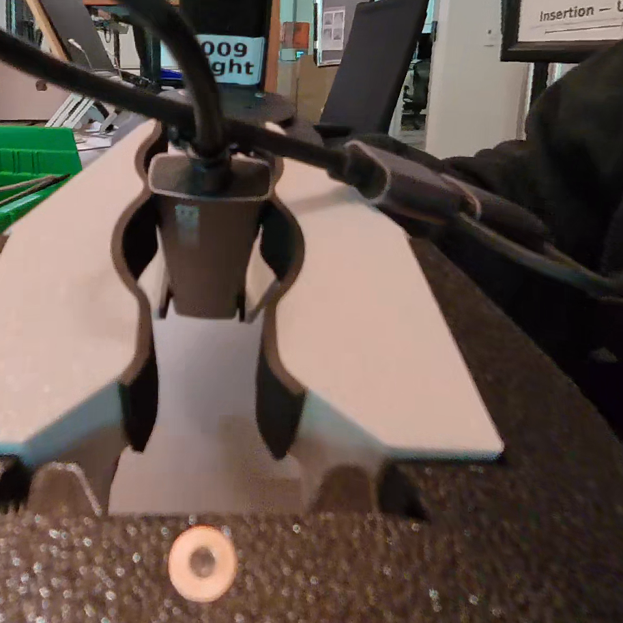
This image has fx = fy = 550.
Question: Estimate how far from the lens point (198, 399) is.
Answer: Around 0.299m.

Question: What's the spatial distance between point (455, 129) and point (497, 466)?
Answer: Roughly 4.352m.

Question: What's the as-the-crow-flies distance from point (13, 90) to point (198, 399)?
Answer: About 1.538m.

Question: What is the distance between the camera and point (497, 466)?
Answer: The depth is 0.073m.

